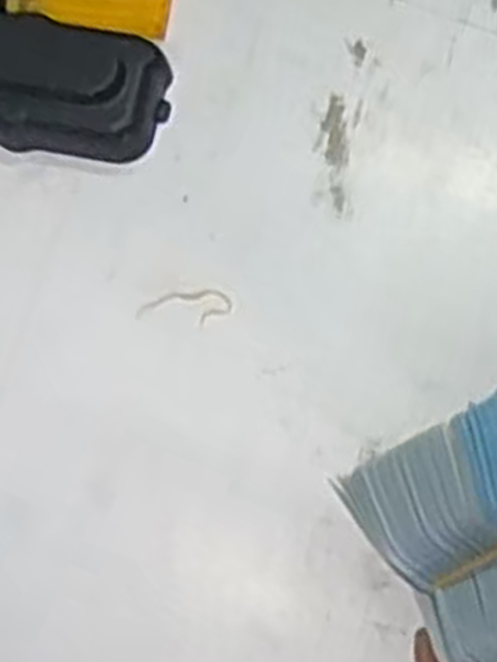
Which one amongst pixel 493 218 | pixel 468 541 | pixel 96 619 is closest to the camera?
pixel 468 541

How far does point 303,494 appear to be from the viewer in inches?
15.88

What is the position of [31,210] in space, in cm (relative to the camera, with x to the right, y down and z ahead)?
(-8.5, -4.7, 45.1)

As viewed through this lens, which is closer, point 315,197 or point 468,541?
point 468,541

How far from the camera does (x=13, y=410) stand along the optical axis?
0.425 meters

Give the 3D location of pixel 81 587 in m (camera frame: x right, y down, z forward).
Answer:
(-0.062, 0.095, 0.400)

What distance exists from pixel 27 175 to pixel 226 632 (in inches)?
7.89

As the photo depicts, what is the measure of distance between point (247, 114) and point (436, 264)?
10.0cm

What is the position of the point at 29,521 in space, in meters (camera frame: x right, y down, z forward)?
(-0.082, 0.072, 0.411)

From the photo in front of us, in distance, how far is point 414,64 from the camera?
0.457 m

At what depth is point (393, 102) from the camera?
454 millimetres

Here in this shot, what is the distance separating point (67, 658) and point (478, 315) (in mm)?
204

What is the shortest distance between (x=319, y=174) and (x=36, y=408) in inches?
5.74

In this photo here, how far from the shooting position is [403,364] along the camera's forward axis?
0.421m

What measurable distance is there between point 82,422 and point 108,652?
0.088m

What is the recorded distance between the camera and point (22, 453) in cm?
41.9

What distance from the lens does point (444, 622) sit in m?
0.254

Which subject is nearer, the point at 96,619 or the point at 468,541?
the point at 468,541

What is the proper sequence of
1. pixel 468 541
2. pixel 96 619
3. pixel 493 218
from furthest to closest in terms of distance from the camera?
pixel 493 218 > pixel 96 619 > pixel 468 541

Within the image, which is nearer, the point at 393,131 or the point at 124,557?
the point at 124,557

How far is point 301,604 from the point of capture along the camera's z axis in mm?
389

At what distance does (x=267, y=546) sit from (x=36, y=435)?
0.098 m

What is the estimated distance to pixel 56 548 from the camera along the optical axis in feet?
1.333
